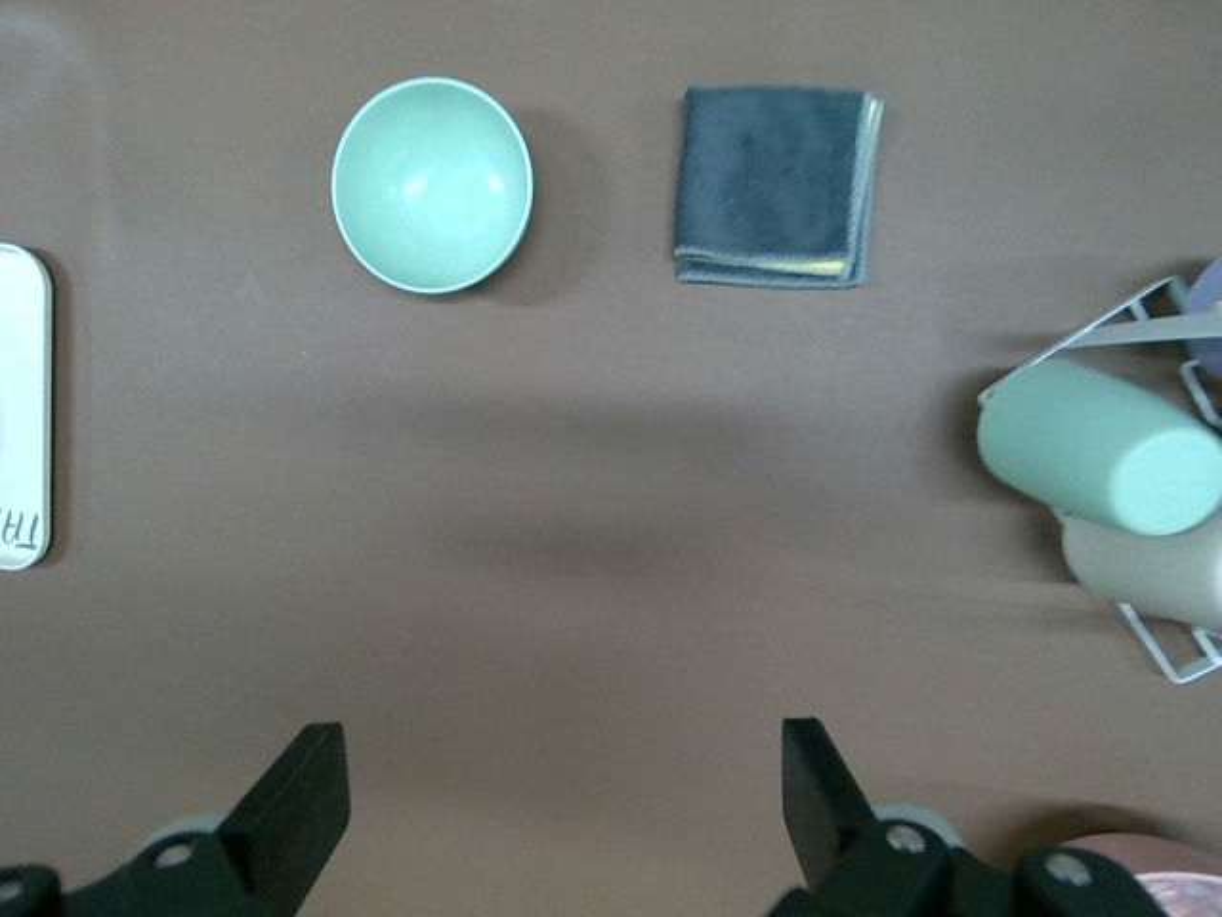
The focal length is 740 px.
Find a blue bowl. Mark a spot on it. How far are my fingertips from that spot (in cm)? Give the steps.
Where the fingertips would meet: at (566, 730), depth ≈ 16.4 cm
Blue bowl: at (430, 176), depth ≈ 51.3 cm
Ahead = object depth - fingertip depth = 51.3 - 16.4 = 34.9 cm
Right of the fingertips ≈ -11.8 cm
Down from the fingertips ≈ -25.8 cm
Total distance = √(ahead² + right² + down²) = √(34.9² + (-11.8)² + (-25.8)²) = 45.0 cm
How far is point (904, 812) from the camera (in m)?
0.522
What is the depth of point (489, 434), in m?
0.542
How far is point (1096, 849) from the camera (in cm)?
45.4
